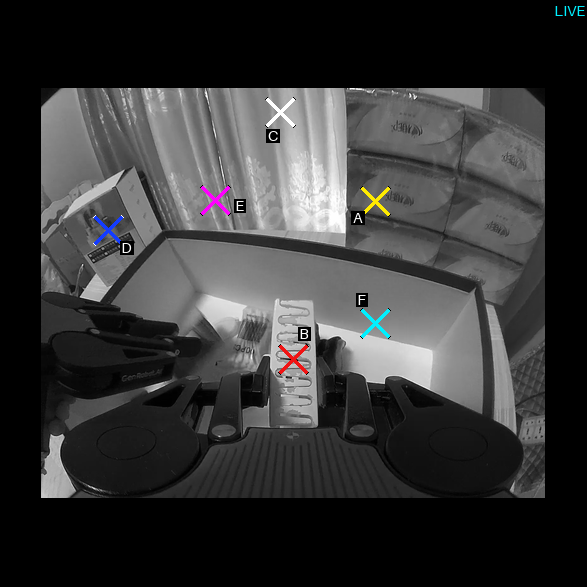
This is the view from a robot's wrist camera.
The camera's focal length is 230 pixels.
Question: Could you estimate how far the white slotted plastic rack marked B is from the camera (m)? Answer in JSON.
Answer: {"answer_m": 0.127}

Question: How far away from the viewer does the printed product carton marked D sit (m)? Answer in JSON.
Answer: {"answer_m": 0.303}

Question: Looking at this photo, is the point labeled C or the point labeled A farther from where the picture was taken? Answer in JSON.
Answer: {"answer": "point labeled C"}

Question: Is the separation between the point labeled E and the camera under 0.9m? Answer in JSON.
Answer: {"answer": false}

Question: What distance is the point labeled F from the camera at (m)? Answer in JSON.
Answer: {"answer_m": 0.241}

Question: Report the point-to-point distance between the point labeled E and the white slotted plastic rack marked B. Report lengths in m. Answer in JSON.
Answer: {"answer_m": 1.358}

